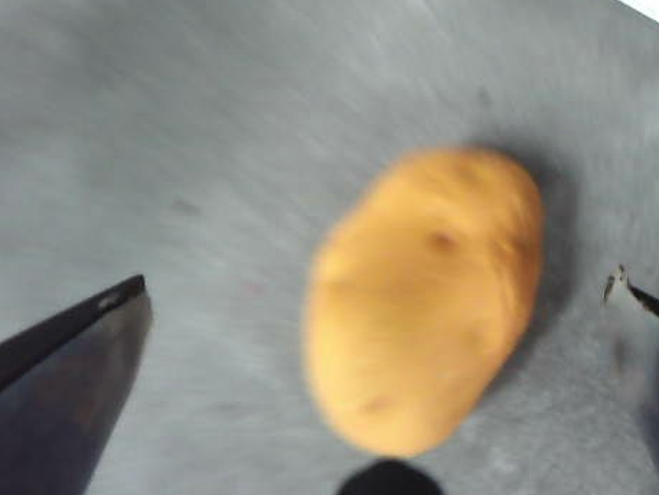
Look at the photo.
Q1. How big is the sideways gap from the hand to the potato located at (426, 292), and which way in centimetres? Count right as positive.
A1. +1.3

Q2. In the approach direction, what's the distance between the fingertips and the potato located at (426, 292) in centimetres?
A2. 3.5

